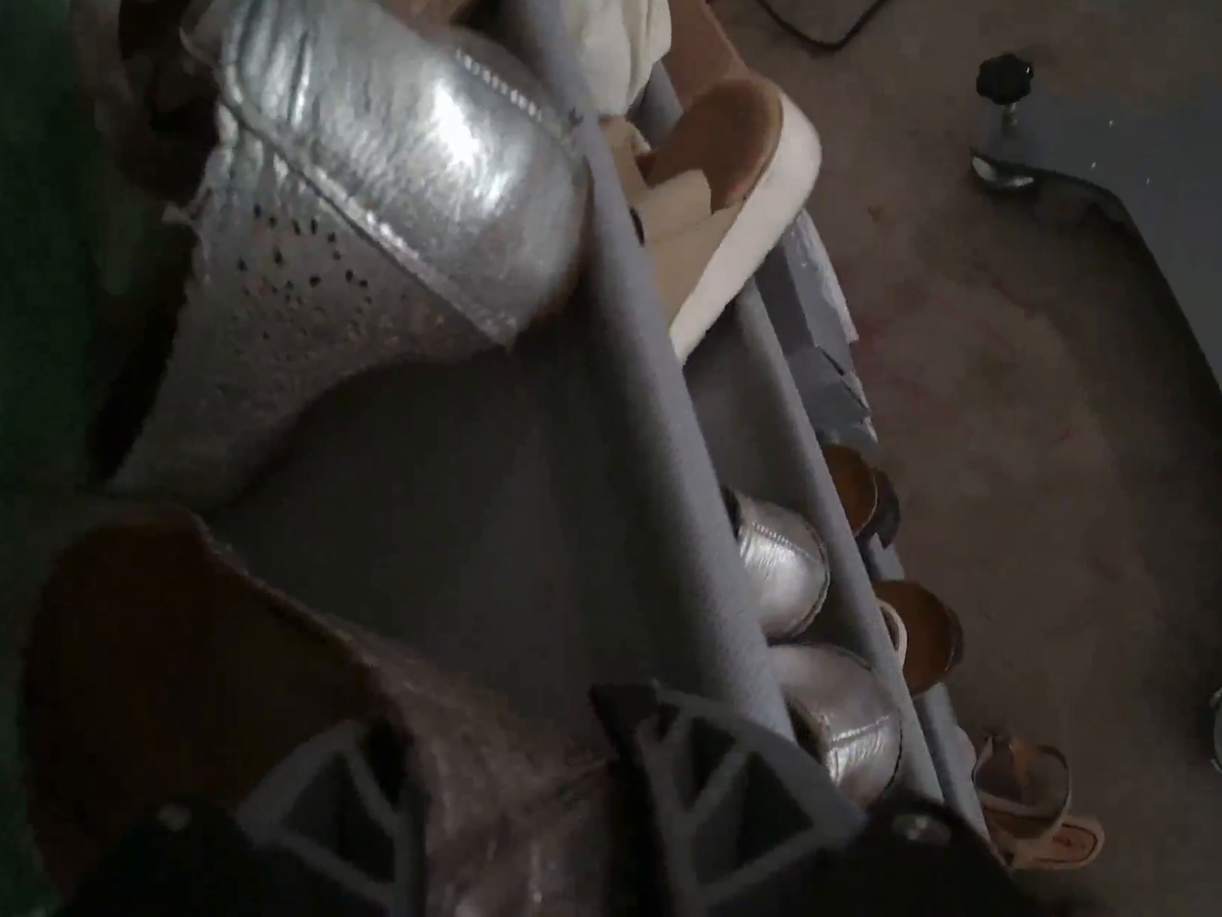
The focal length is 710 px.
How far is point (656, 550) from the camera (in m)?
0.129
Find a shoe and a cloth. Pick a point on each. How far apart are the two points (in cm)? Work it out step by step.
Shoe: pixel (388, 208), depth ~ 11.9 cm
Cloth: pixel (617, 16), depth ~ 37.8 cm
Gap in the image plane ~ 22.7 cm
Depth gap = 37.8 - 11.9 = 25.9 cm
Distance = sqrt(gap in the image plane**2 + depth gap**2) = sqrt(22.7**2 + 25.9**2) = 34.4 cm
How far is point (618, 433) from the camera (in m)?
0.140
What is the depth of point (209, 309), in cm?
12.6
